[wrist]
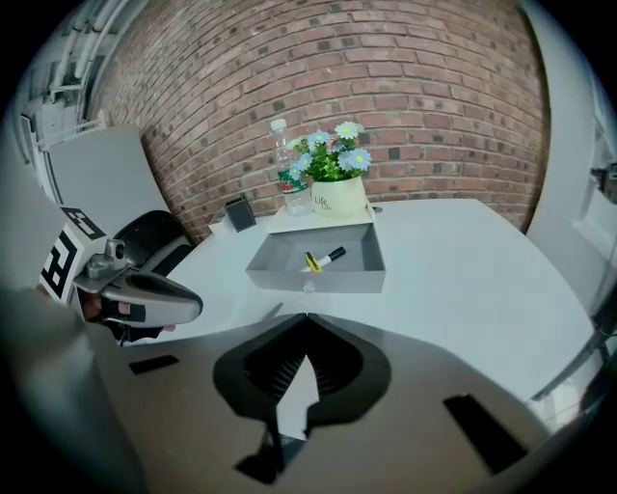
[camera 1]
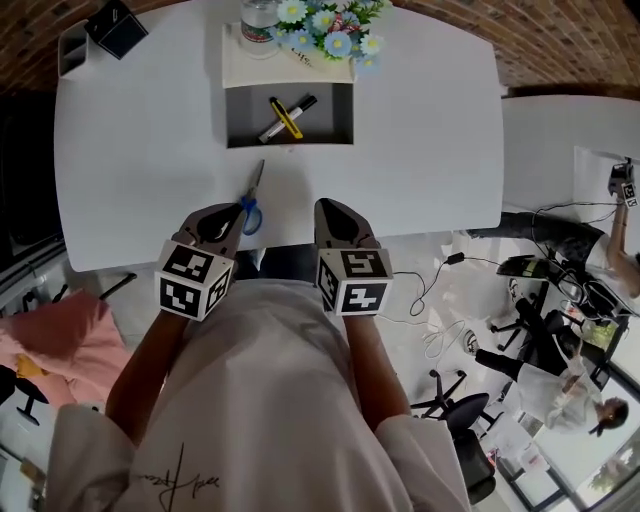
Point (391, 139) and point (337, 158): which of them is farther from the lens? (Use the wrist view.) point (391, 139)
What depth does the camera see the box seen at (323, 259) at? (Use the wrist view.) 29.0 centimetres
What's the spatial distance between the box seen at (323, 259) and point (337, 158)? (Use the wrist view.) 19.4 centimetres
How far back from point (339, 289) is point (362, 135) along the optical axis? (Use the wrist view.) 17.1 centimetres
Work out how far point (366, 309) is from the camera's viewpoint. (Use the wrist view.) 20.7 centimetres
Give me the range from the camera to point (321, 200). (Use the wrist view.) 30.8 centimetres
